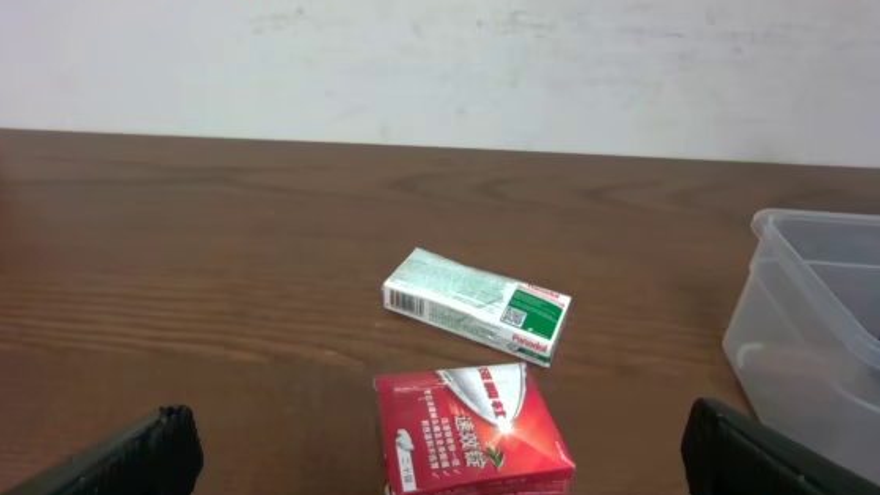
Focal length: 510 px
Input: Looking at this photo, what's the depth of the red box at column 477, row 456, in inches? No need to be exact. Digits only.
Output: 9
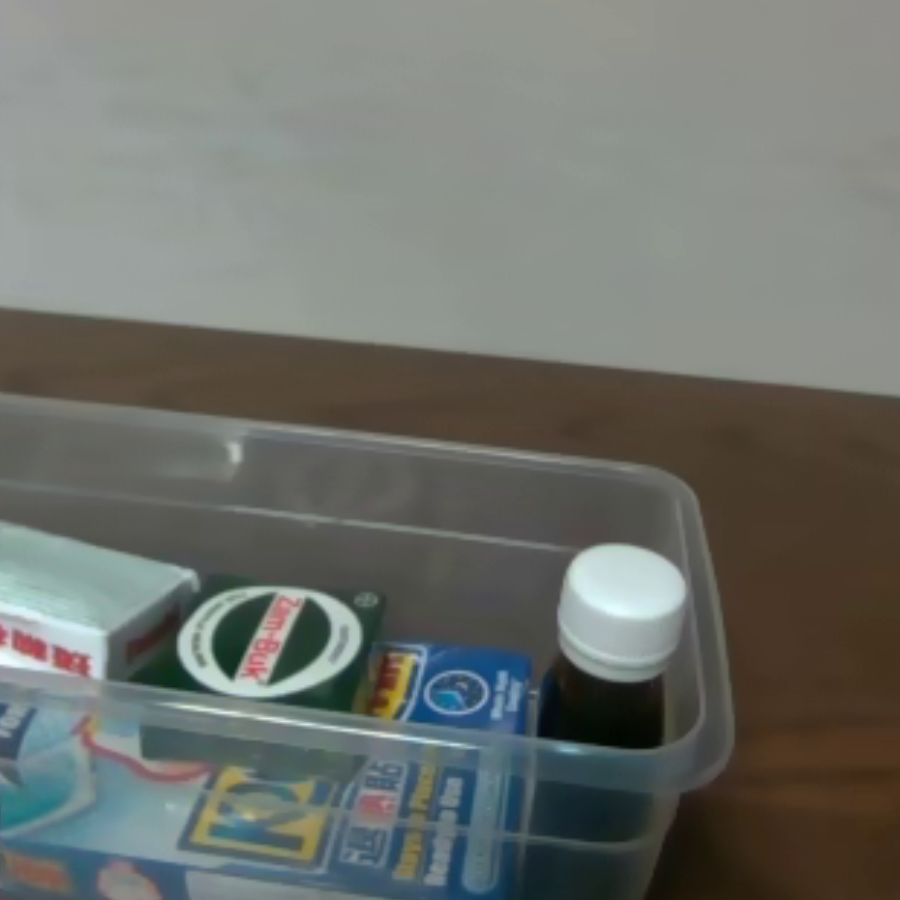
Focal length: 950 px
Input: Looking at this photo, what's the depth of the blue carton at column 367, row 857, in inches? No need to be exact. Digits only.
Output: 10
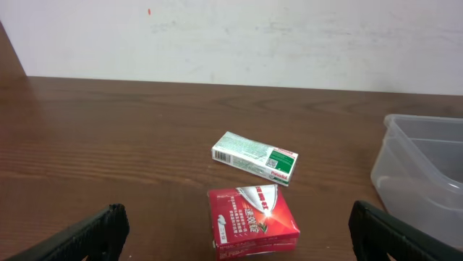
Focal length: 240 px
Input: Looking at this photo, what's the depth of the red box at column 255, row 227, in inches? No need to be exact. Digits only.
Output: 9
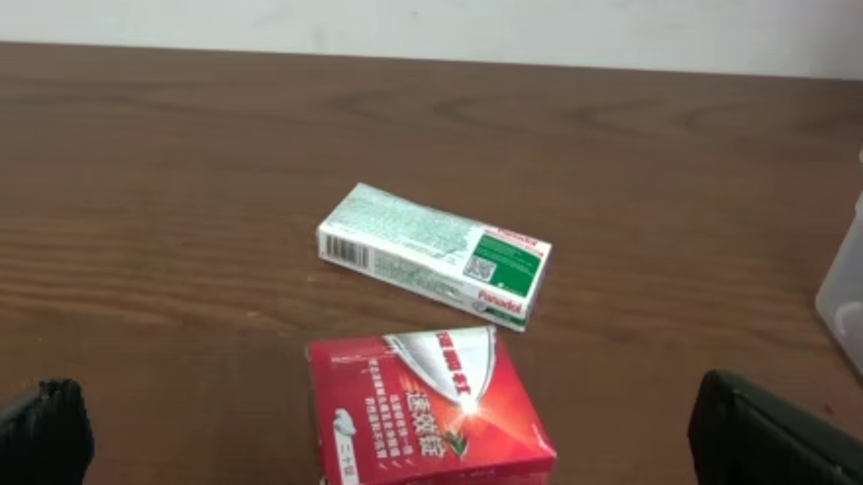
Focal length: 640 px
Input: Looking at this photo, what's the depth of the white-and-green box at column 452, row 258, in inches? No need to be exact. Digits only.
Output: 13
